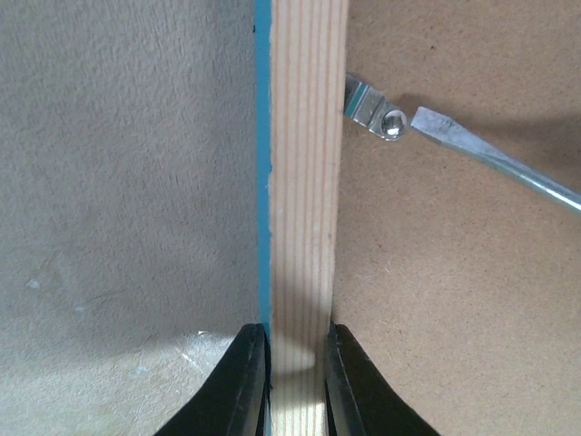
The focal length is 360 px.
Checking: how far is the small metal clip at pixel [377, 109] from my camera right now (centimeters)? 8.0 centimeters
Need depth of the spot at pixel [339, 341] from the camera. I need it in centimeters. 7.6 centimeters
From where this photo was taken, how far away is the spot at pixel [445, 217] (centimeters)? 9.4 centimeters
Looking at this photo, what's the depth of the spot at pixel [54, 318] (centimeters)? 8.9 centimeters
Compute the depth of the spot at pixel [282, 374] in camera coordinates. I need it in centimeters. 6.5 centimeters
